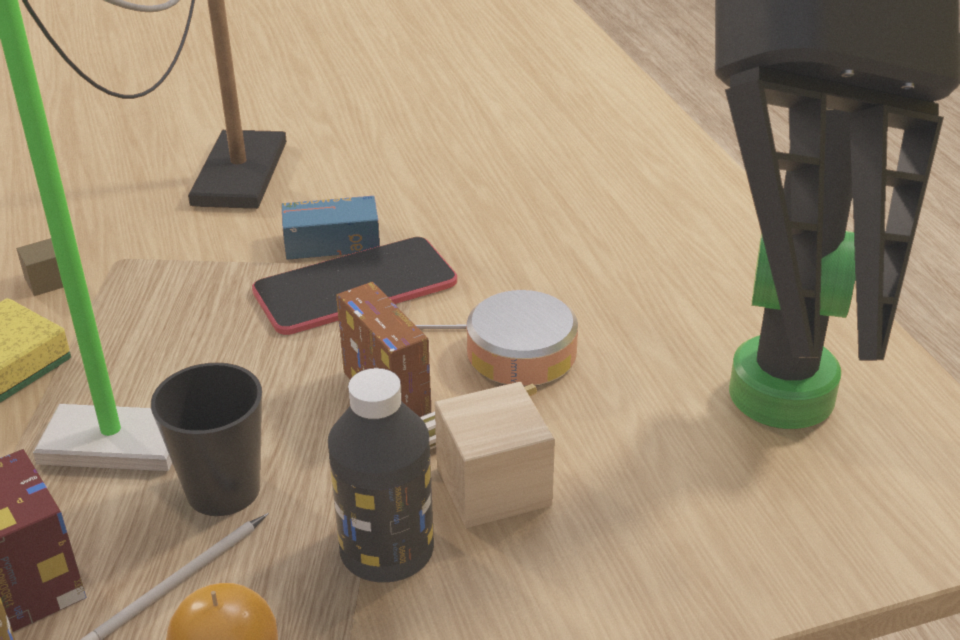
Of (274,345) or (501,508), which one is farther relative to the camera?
(274,345)

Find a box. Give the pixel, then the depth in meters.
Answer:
(384, 343), 0.856 meters

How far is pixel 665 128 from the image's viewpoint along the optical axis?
49.66 inches

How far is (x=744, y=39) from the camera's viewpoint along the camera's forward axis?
481 mm

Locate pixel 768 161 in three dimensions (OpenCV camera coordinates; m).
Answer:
(0.111, -0.061, 0.478)

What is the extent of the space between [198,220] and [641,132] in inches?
17.67

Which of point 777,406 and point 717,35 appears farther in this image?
point 777,406

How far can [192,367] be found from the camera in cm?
82.3

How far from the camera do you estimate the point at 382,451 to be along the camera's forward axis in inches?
28.50

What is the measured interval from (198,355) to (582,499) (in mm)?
329

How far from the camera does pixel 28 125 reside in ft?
2.381

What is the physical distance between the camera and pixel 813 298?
1.600 ft

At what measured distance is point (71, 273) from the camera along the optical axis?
2.588 feet

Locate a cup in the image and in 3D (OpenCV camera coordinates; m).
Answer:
[220,453], at (-0.164, 0.085, 0.786)

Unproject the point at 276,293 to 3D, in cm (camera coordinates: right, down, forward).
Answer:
(-16.7, -2.2, 101.9)

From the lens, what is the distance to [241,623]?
68.9 centimetres

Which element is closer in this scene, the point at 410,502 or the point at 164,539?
the point at 410,502

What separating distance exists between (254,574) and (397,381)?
0.553 ft

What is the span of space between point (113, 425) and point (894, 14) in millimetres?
598
